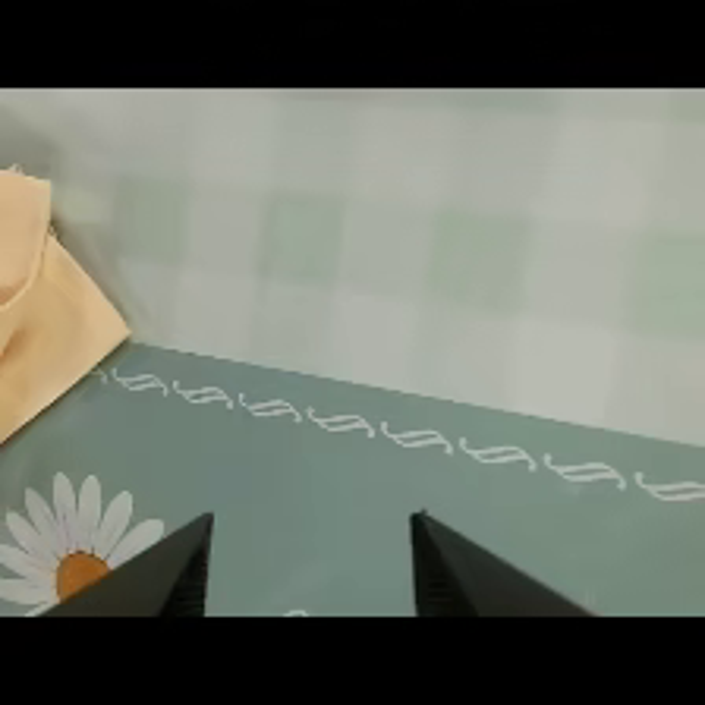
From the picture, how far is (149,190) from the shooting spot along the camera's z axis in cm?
35.5

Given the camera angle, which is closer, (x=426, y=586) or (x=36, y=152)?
(x=426, y=586)

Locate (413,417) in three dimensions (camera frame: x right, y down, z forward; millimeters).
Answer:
(49, 11, 326)

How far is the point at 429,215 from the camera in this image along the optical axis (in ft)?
1.028

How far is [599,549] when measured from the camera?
0.307 metres

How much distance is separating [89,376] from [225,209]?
0.115 metres

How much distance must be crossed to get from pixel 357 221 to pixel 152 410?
0.141 m

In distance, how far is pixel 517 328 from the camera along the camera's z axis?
12.09 inches

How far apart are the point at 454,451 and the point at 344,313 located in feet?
0.263

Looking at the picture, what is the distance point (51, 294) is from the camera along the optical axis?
14.70 inches

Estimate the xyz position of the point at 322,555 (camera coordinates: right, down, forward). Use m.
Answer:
(0.008, 0.079, 0.349)

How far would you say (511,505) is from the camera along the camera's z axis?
0.317 meters

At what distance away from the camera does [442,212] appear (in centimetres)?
31.1

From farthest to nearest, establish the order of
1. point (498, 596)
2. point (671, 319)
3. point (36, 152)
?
point (36, 152) → point (671, 319) → point (498, 596)

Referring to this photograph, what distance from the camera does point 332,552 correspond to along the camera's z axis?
347 millimetres

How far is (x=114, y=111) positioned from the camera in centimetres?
35.5

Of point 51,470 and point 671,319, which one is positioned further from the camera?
point 51,470

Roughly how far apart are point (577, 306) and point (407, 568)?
13.9 centimetres

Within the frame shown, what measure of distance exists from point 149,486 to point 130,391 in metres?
0.050

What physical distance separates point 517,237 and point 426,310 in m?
0.048

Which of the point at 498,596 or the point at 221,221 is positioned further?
the point at 221,221

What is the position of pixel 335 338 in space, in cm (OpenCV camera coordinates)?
(1.3, -2.5, 33.4)

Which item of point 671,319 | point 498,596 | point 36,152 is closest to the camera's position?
point 498,596
